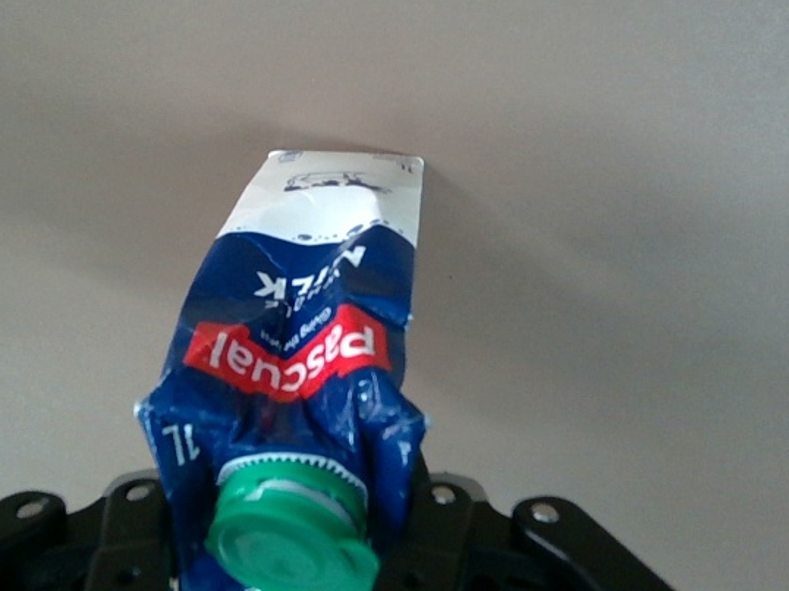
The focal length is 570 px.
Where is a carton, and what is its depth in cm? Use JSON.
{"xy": [308, 327], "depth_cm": 13.6}
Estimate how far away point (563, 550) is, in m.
0.10
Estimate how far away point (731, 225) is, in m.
0.27
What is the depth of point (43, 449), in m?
0.38
